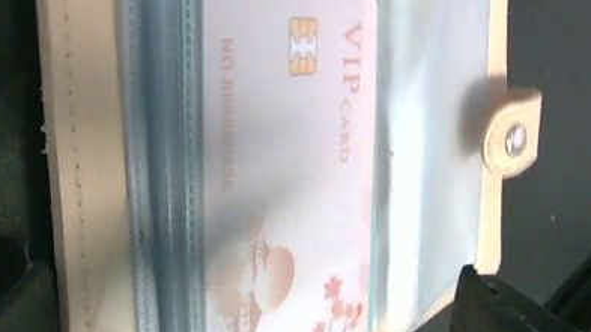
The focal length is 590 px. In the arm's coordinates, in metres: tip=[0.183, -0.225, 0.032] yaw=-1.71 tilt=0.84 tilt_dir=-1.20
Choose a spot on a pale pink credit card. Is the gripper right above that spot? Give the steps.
Pale pink credit card: pixel (287, 187)
Going straight down, the gripper lands at: (199, 279)
Offset right in the image ~ 0.022 m
Offset up in the image ~ 0.014 m
Image right, in the arm's axes = (cos(yaw), sin(yaw)) = (cos(-1.71), sin(-1.71)) = (-0.139, -0.990)
Image up, in the arm's axes = (-sin(yaw), cos(yaw)) = (0.990, -0.139)
Move = offset right * image right + offset up * image up = 0.022 * (-0.139, -0.990) + 0.014 * (0.990, -0.139) = (0.011, -0.024) m
Goal = tip + move = (0.183, -0.225) + (0.011, -0.024) = (0.194, -0.249) m
Length of the move = sqrt(0.011**2 + (-0.024)**2) = 0.026 m
Lined up (within 0.02 m)? 0.026 >= 0.02, so no
